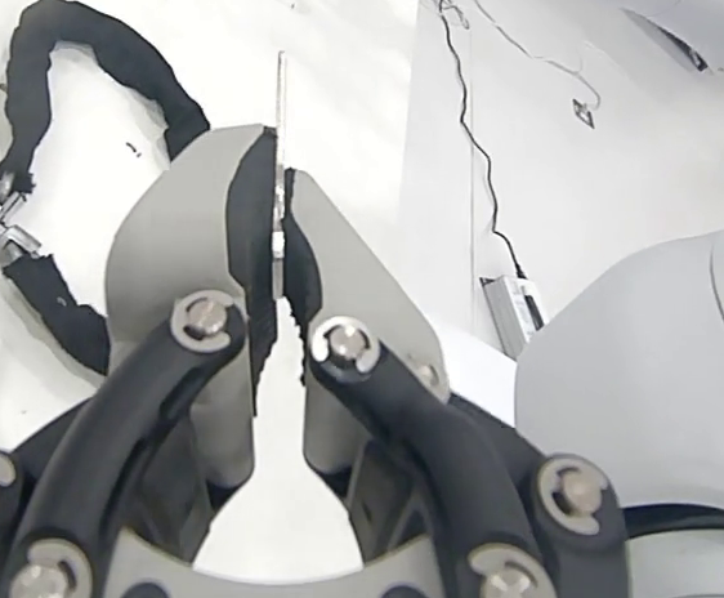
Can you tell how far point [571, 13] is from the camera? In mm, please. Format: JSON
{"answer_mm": 3379}
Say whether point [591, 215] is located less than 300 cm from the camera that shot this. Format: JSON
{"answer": true}
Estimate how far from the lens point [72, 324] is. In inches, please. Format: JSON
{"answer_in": 10.9}
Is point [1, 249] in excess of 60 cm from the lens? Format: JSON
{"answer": false}
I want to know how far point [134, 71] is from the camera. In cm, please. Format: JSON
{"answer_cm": 36.8}
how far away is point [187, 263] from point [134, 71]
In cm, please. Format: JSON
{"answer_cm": 32.5}
